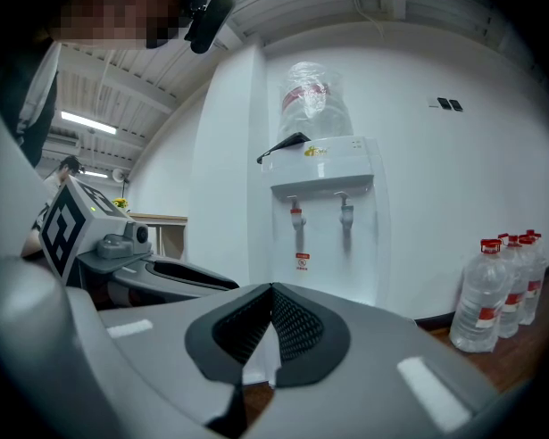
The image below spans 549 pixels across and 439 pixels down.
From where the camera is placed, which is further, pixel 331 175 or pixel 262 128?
pixel 262 128

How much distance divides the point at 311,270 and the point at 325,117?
0.429 meters

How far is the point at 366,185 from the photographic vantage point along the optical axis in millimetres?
257

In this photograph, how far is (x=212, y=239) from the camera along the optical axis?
677 millimetres

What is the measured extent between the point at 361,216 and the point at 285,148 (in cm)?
24.4

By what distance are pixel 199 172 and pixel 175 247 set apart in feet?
3.386

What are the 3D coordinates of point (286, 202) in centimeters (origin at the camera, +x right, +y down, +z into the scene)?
(2.9, -4.2, 33.4)

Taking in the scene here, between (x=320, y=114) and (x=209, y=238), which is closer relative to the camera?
(x=320, y=114)

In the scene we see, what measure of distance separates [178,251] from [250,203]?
122.6 cm

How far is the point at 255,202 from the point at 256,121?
50.4cm

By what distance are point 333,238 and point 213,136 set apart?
93.7 cm

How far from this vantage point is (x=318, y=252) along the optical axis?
0.305m

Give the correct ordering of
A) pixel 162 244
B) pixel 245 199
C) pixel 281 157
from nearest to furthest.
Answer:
1. pixel 281 157
2. pixel 245 199
3. pixel 162 244

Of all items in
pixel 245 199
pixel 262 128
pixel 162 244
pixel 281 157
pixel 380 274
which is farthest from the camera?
pixel 162 244

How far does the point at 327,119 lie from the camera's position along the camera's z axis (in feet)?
1.064

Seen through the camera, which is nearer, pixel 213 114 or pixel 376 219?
pixel 376 219

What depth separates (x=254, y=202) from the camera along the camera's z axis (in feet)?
2.043

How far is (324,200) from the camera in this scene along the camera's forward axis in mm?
304

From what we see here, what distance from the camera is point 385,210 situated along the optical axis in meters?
0.230

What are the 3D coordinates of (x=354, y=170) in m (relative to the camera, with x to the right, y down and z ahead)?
(0.170, -0.103, 0.250)

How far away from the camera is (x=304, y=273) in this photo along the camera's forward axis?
0.314 metres

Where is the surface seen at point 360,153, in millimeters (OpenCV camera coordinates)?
(186, -145, 245)

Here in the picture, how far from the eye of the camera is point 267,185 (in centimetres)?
33.5
